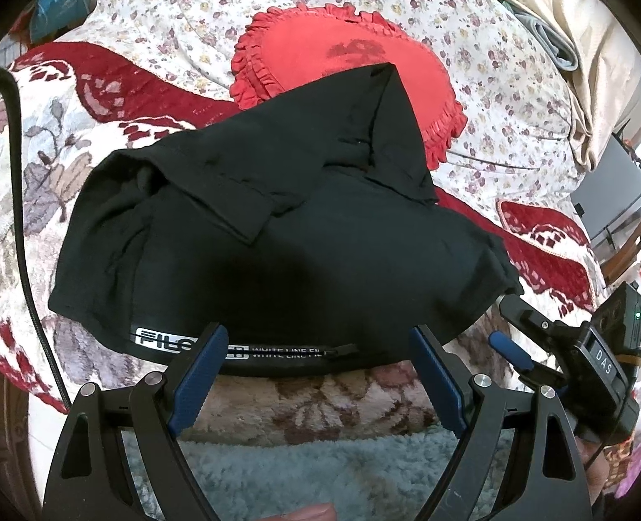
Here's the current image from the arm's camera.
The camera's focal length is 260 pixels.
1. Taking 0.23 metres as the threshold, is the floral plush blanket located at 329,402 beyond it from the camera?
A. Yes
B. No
B
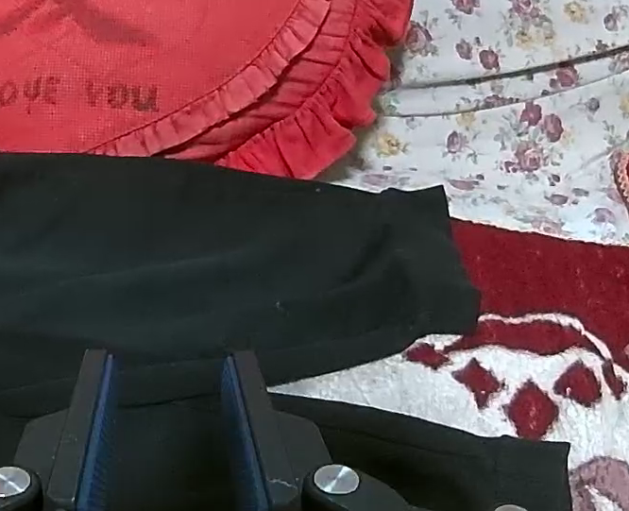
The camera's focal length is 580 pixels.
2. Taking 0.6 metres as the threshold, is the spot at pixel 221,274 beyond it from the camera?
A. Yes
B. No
B
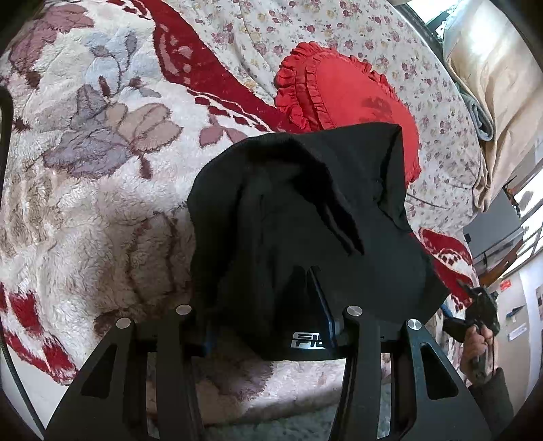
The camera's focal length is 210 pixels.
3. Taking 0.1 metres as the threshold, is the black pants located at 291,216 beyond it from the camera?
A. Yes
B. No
A
